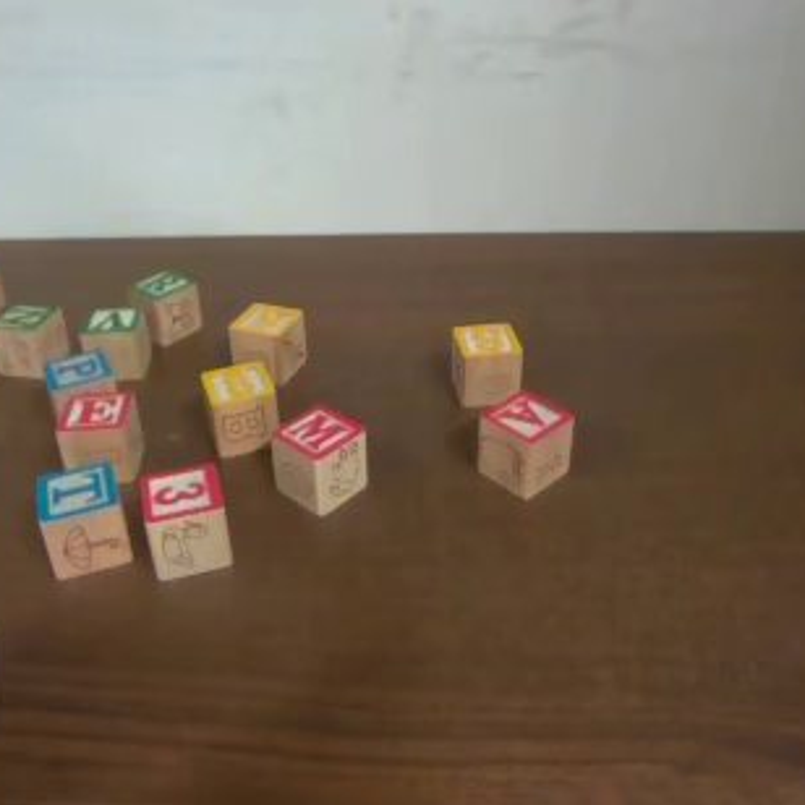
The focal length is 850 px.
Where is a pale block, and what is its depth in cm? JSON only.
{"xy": [524, 453], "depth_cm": 36.0}
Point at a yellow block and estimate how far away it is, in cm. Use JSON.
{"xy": [239, 385], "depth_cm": 39.9}
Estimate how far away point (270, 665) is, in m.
0.297
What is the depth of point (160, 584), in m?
0.332
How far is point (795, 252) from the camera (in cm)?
58.5
